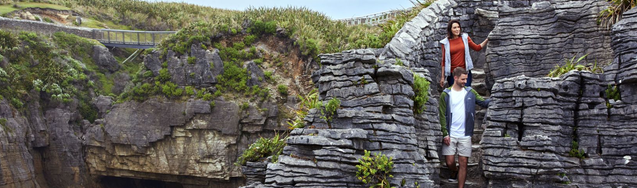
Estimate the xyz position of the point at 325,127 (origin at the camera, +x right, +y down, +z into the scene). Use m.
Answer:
(0.09, 0.47, 7.39)

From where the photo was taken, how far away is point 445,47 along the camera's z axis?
935 centimetres

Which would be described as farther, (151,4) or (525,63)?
(151,4)

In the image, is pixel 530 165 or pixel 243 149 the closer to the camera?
pixel 530 165

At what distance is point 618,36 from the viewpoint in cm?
774

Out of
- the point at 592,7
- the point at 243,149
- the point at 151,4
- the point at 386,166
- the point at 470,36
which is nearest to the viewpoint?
the point at 386,166

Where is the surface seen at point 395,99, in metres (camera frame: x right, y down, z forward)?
(1.12, 0.08, 7.64)

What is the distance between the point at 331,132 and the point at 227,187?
653 inches

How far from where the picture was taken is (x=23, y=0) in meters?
31.7

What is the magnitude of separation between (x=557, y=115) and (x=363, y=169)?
3104mm

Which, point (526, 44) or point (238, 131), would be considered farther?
point (238, 131)

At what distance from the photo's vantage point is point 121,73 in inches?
1083

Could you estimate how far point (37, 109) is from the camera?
23.8m

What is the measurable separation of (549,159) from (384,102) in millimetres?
2501

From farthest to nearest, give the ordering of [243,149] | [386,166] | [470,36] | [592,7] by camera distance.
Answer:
[243,149] → [470,36] → [592,7] → [386,166]

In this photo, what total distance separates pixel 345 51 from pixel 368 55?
0.38m

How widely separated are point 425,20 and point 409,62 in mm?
1356

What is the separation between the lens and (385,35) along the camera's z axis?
1134 cm

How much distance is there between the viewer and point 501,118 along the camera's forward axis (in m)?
7.88

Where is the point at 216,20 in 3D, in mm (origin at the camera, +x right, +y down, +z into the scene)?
(-4536, -3246, 23730)

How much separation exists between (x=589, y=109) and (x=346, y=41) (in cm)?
1170

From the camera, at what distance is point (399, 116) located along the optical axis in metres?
7.53

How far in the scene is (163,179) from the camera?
78.0 feet
